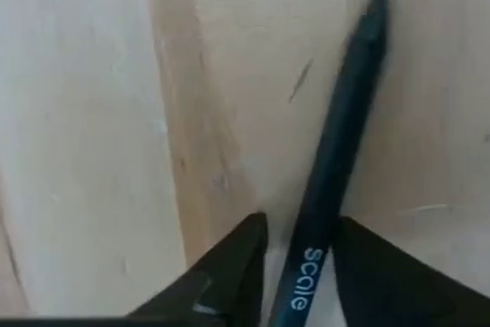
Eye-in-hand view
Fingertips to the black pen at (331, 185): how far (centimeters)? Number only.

2.1

